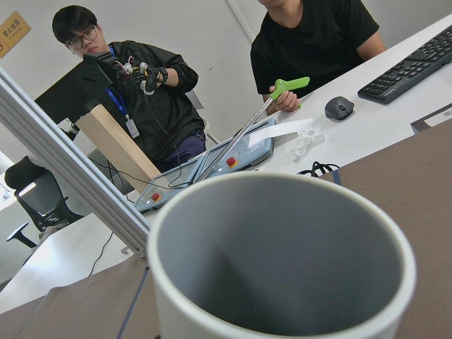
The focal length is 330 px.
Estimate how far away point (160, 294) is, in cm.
9.2
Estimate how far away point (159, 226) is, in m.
0.11
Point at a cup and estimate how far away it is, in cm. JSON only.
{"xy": [267, 256], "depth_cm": 15.0}
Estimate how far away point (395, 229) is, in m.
0.11
